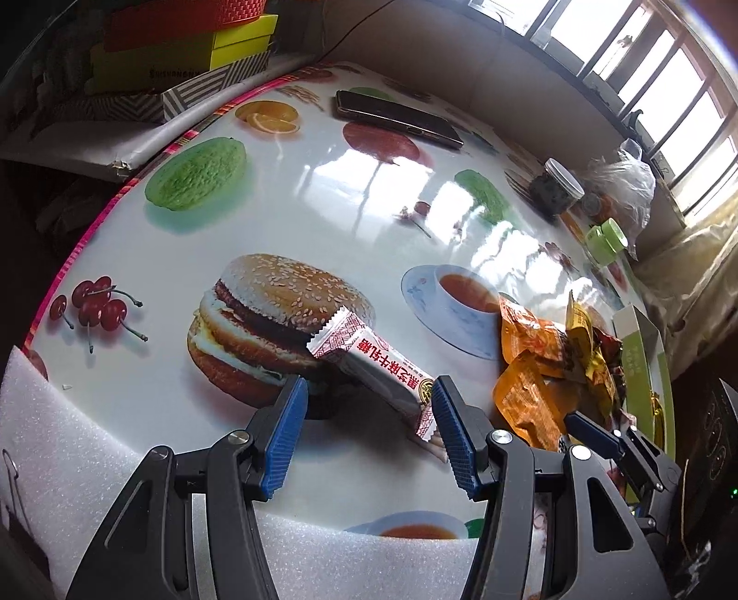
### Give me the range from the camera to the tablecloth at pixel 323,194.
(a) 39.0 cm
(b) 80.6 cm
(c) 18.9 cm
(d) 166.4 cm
c

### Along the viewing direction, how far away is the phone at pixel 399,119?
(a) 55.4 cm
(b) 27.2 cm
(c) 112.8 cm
b

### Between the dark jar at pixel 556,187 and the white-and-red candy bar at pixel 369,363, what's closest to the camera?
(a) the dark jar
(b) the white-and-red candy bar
b

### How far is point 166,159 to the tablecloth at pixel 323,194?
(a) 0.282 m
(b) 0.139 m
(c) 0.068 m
b

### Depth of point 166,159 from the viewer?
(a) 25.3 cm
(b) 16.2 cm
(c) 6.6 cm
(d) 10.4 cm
b

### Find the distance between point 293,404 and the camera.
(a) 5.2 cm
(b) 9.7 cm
b

